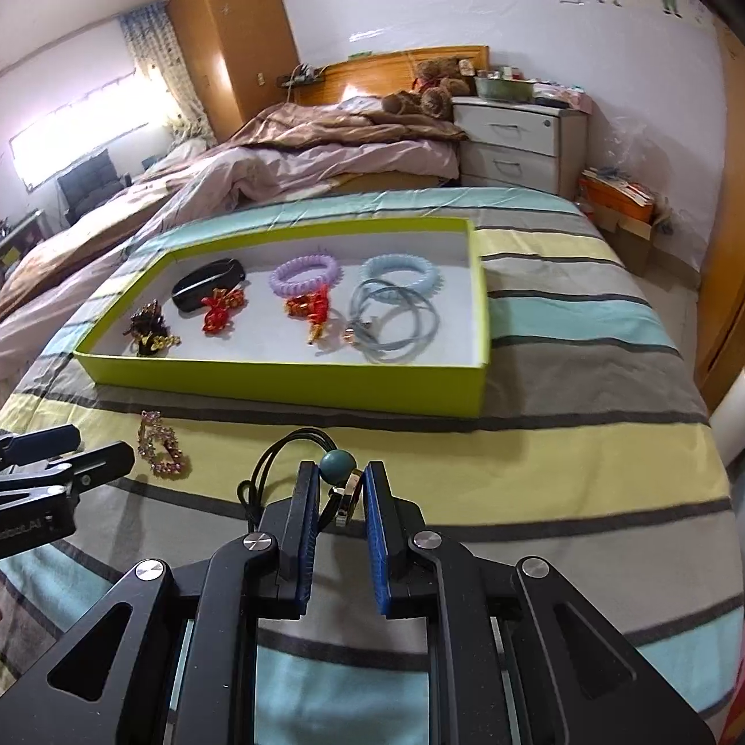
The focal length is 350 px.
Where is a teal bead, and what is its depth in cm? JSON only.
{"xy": [338, 464], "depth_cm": 11.5}
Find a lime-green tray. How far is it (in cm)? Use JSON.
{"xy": [341, 379], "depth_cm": 15.1}
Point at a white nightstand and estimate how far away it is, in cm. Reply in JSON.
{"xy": [529, 146], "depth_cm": 80.3}
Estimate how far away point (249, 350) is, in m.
0.21
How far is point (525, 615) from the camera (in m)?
0.05
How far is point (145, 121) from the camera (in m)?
1.89
